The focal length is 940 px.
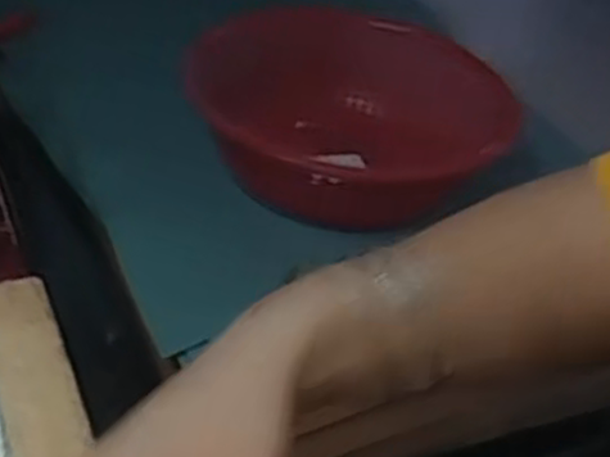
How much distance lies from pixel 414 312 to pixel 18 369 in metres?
0.200

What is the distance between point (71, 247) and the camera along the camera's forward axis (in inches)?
41.52

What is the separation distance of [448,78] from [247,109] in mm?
259

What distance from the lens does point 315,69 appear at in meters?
1.076

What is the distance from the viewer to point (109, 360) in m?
1.041

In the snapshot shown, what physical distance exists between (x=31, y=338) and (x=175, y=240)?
62.8 centimetres

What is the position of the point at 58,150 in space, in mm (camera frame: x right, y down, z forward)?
(-288, -91, 1102)

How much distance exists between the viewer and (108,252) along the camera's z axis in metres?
1.059

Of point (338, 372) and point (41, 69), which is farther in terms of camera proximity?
point (41, 69)

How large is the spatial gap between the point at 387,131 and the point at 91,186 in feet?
1.139

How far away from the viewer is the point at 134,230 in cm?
106.0

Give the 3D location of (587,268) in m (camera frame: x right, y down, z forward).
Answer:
(0.107, 0.015, 0.361)

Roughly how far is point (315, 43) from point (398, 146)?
0.157 m

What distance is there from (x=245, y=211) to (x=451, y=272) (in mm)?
728

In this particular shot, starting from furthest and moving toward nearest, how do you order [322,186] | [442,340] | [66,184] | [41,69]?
[41,69]
[66,184]
[322,186]
[442,340]

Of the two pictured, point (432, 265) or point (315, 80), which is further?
point (315, 80)

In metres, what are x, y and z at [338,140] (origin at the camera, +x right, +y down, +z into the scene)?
(0.038, -0.101, 1.093)

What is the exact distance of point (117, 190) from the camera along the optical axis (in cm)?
106.0

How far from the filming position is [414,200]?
0.907 m

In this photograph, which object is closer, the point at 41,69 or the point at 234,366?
the point at 234,366

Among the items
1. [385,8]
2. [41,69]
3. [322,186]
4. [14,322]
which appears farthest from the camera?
[385,8]

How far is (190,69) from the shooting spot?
105.5 centimetres

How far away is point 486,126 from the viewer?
3.850 feet
